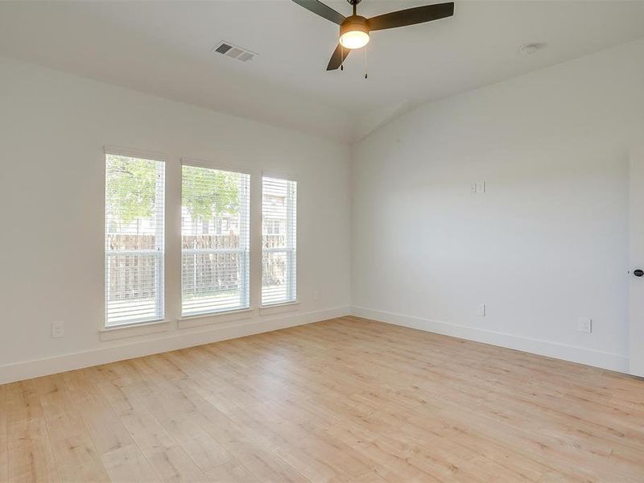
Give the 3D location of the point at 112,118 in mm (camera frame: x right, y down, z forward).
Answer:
(-2189, -1281, 3706)

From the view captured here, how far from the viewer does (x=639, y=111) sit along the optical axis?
357cm

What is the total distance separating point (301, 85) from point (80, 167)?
8.61ft

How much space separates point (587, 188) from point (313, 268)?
356 centimetres

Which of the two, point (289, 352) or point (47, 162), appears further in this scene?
point (289, 352)

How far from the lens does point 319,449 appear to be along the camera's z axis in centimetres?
222

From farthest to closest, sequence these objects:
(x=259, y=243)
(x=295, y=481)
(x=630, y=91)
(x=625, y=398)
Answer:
1. (x=259, y=243)
2. (x=630, y=91)
3. (x=625, y=398)
4. (x=295, y=481)

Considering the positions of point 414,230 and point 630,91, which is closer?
point 630,91

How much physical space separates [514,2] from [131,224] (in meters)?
4.11

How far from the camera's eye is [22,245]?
3217 millimetres

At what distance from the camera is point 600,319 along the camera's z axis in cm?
376

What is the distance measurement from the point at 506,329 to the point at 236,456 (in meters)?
3.54

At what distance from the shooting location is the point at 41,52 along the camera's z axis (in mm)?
3172

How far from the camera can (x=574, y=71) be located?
12.8ft

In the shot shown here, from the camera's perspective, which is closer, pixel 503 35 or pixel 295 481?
pixel 295 481

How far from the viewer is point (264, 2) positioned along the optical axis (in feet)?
9.41

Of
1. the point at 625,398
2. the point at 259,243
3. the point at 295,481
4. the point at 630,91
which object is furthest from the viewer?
the point at 259,243

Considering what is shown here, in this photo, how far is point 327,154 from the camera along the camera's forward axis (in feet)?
19.2

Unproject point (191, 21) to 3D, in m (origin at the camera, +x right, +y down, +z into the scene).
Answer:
(-1.13, -1.89, 3.08)

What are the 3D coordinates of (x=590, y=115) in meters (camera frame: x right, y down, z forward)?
(2.77, -1.30, 3.83)

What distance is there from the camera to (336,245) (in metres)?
6.03

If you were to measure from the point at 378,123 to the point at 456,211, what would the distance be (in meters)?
1.78

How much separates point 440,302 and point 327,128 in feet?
10.0
